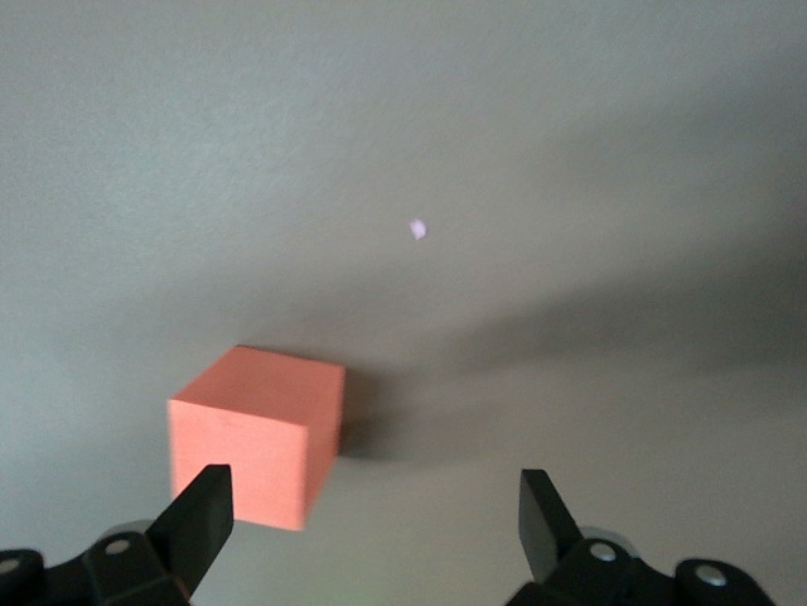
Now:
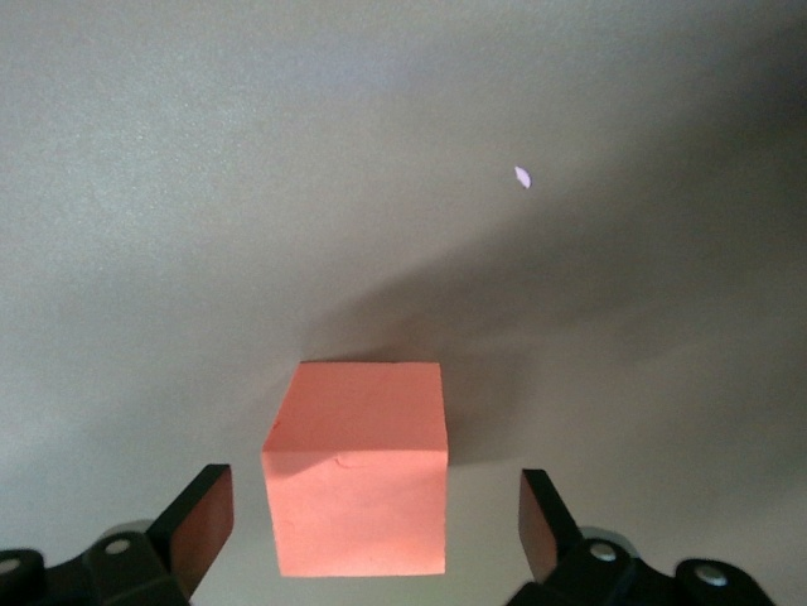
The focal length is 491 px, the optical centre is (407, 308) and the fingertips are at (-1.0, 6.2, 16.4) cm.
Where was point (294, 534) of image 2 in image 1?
[189, 472]
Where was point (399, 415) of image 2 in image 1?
[287, 396]
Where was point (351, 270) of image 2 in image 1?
[282, 280]
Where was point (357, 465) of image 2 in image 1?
[241, 425]
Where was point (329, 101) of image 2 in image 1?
[280, 149]
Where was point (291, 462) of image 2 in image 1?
[192, 412]
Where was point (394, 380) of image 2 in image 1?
[299, 371]
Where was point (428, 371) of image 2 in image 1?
[330, 370]
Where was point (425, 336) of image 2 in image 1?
[335, 343]
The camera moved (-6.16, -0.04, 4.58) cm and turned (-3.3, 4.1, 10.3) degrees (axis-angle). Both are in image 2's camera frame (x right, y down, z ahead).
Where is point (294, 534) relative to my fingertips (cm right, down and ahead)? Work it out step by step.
Match in image 1: (189, 472)
Lens distortion: small
Without the rotation = (189, 472) rotated by (3.3, -4.1, -10.3) degrees = (182, 486)
Disparity in x = 182 - 294 = -112 px
Pixels from centre = 182 - 407 = -225 px
Depth = (focal length × move right - pixels from centre × move ahead) / disparity = (491 × (-6.16) - (-225) × 4.58) / (-112) = (-3024.56 - (-1030.5)) / (-112) = -1994.06 / (-112) = 17.8 cm
Right of the camera = (x - centre x) × depth / focal length = (294 - 407) × 17.8 / 491 = -4.1 cm
Down from the camera = (y - centre y) × depth / focal length = (534 - 308) × 17.8 / 491 = 8.2 cm
From the fingertips = (right, down, depth) - fingertips = (-4.1, 8.2, 17.8) - (-1.0, 6.2, 16.4) = (-3.1, 2.0, 1.4) cm
Between the fingers? no
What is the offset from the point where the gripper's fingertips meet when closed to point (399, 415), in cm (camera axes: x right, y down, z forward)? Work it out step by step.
Match in image 1: (287, 396)
Lens distortion: small
Without the rotation = (287, 396) rotated by (3.3, -4.1, -10.3) degrees = (266, 392)
Disparity in x = 266 - 399 = -133 px
Pixels from centre = 266 - 407 = -141 px
Depth = (focal length × move right - pixels from centre × move ahead) / disparity = (491 × (-6.16) - (-141) × 4.58) / (-133) = (-3024.56 - (-645.78)) / (-133) = -2378.78 / (-133) = 17.9 cm
Right of the camera = (x - centre x) × depth / focal length = (399 - 407) × 17.9 / 491 = -0.3 cm
Down from the camera = (y - centre y) × depth / focal length = (415 - 308) × 17.9 / 491 = 3.9 cm
From the fingertips = (right, down, depth) - fingertips = (-0.3, 3.9, 17.9) - (-1.0, 6.2, 16.4) = (0.7, -2.3, 1.5) cm
Between the fingers? no
